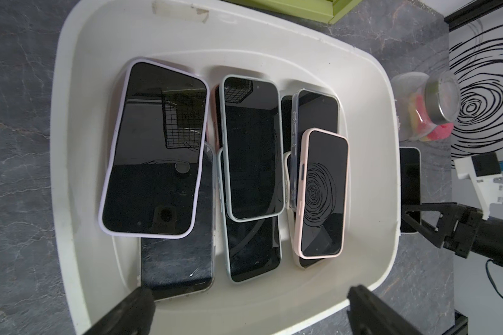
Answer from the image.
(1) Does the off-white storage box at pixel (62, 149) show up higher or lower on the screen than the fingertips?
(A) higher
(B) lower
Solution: A
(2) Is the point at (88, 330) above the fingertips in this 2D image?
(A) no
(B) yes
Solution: A
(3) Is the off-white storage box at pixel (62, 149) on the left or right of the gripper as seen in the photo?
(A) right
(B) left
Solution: B
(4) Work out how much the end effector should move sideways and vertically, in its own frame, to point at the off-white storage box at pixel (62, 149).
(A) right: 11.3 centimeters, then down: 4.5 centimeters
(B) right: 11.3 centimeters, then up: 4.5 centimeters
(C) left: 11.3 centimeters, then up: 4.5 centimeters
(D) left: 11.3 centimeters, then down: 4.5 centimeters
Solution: C
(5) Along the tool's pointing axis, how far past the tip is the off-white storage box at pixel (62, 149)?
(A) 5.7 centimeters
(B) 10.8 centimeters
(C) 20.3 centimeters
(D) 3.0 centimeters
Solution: A
